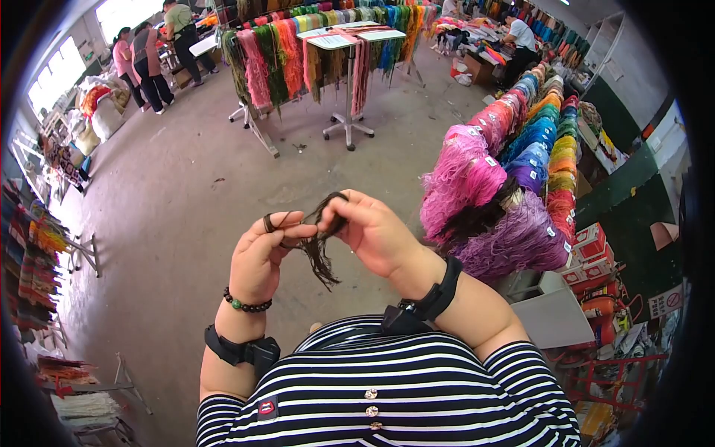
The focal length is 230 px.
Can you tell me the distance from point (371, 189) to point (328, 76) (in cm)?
96.0

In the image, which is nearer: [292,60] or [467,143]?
[467,143]

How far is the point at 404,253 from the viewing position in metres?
0.255

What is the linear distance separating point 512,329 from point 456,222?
0.527 meters

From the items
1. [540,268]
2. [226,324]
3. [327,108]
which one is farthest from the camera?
[327,108]

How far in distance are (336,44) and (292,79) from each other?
0.461m

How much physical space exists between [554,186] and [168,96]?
4276 mm

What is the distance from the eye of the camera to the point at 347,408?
0.176m

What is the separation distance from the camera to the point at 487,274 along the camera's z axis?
672 mm

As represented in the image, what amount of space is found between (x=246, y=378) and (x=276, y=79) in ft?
5.081

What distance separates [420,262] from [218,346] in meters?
0.287

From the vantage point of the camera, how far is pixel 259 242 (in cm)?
25.7

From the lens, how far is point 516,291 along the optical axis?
4.577ft

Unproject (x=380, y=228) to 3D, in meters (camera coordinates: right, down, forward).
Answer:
(0.033, 0.003, 0.249)

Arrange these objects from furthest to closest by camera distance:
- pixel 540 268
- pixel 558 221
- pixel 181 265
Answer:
pixel 181 265, pixel 558 221, pixel 540 268

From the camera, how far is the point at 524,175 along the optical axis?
1.489 feet

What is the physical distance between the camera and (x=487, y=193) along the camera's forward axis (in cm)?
47.7

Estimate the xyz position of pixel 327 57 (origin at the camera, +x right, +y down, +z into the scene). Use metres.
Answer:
(-0.161, -1.206, 1.312)

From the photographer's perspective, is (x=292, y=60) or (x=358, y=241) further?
(x=292, y=60)

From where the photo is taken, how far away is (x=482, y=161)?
46.0 centimetres

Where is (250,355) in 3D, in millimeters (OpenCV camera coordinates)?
(-139, 182, 262)

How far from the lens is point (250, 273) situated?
24.7cm
